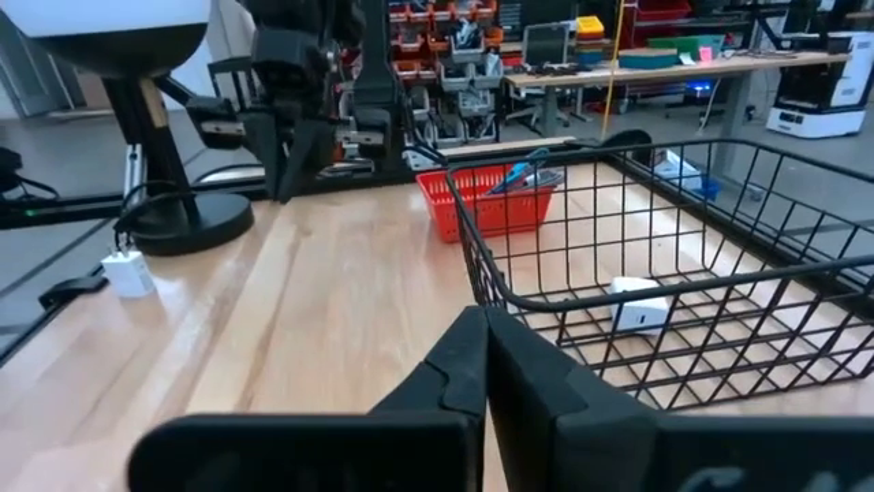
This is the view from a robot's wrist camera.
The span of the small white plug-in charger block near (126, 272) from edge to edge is 3.9cm.
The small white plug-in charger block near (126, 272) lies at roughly 45.3cm from the camera.
